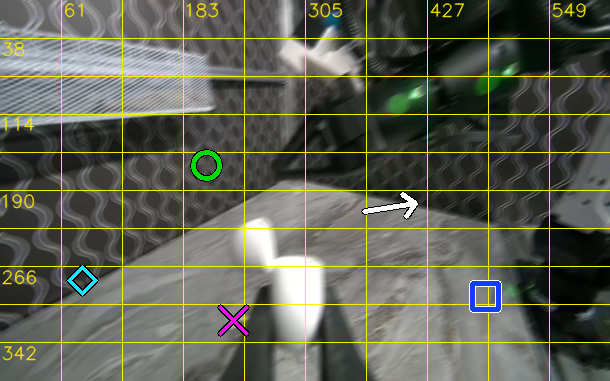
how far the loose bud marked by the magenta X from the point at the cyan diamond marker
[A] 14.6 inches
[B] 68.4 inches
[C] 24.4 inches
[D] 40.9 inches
A
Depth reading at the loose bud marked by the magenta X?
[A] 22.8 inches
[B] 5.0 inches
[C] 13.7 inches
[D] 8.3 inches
C
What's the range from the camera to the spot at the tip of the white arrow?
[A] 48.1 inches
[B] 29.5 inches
B
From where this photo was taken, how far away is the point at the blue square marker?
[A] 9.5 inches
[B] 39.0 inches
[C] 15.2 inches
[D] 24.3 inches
C
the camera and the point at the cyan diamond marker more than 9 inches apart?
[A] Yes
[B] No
A
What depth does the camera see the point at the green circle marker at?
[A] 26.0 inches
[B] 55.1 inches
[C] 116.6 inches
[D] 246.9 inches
A
